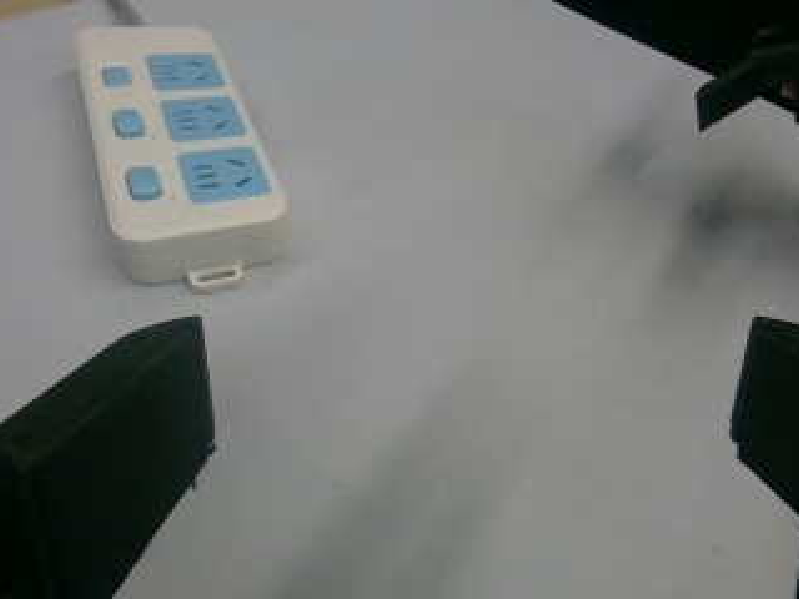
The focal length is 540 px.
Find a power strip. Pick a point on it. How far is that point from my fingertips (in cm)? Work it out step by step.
Where the fingertips would meet: at (468, 335), depth ≈ 11.4 cm
Power strip: at (181, 150), depth ≈ 24.3 cm
Ahead = object depth − fingertip depth = 24.3 − 11.4 = 12.9 cm
Right of the fingertips ≈ -11.8 cm
Down from the fingertips ≈ -7.5 cm
Straight-line distance = √(ahead² + right² + down²) = √(12.9² + (-11.8)² + (-7.5)²) = 19.0 cm
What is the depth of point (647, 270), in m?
0.307
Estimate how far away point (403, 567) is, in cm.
18.2
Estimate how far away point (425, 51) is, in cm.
41.1
